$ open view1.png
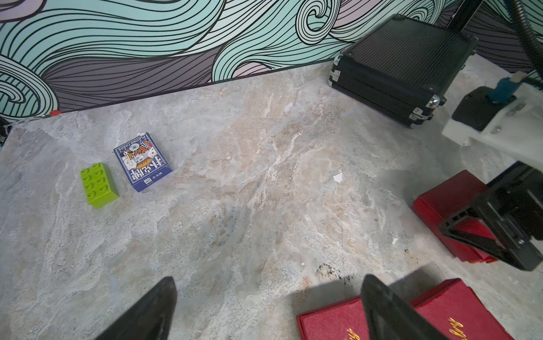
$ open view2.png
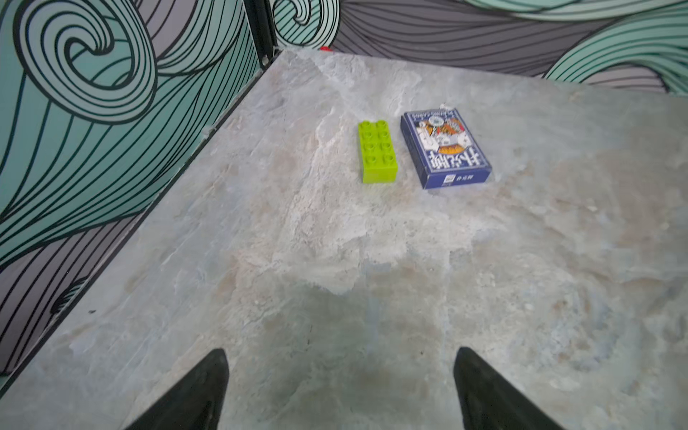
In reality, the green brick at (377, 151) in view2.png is 33 millimetres wide.
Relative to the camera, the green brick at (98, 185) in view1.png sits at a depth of 288 millimetres.
